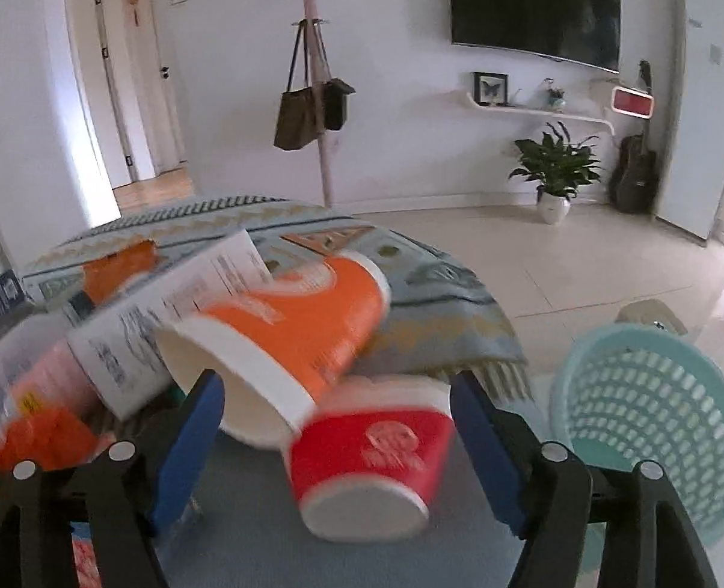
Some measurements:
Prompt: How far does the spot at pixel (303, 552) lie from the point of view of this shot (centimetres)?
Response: 13 cm

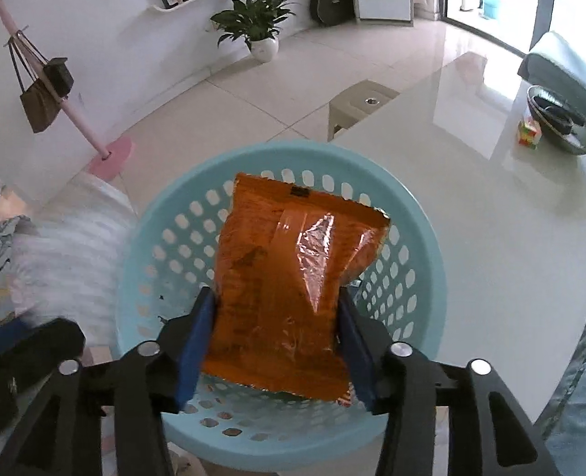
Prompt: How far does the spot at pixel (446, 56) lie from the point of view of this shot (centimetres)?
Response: 137 cm

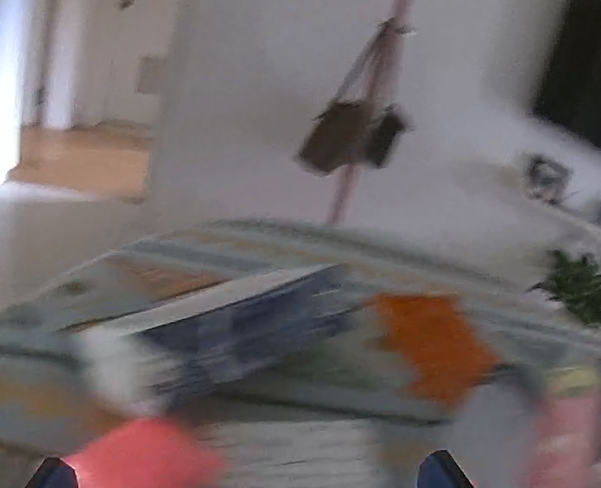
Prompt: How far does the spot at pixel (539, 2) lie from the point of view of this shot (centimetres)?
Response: 153 cm

